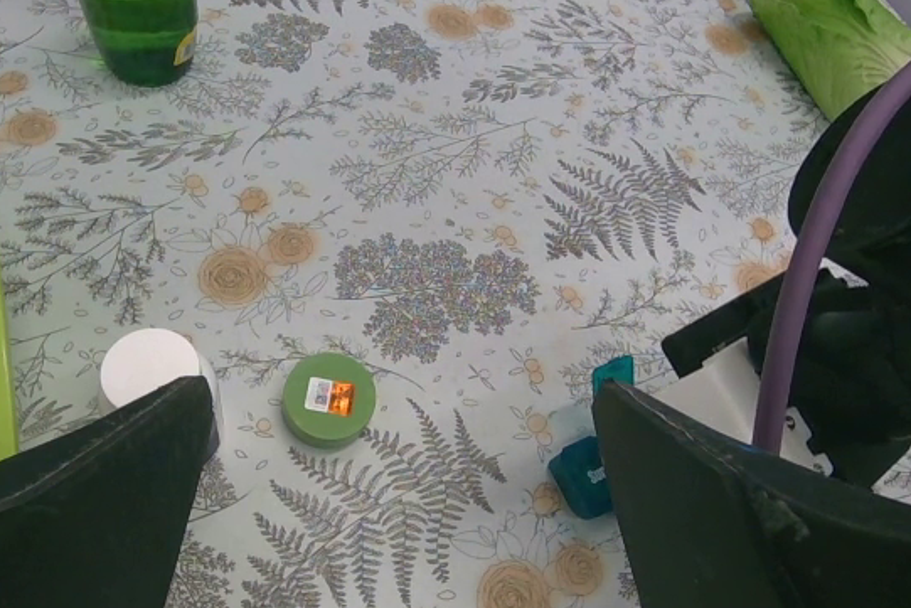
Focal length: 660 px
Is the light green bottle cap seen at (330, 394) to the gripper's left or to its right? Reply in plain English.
To center on the light green bottle cap seen at (330, 394), the arm must translate left.
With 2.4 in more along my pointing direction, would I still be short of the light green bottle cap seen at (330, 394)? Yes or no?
Yes.
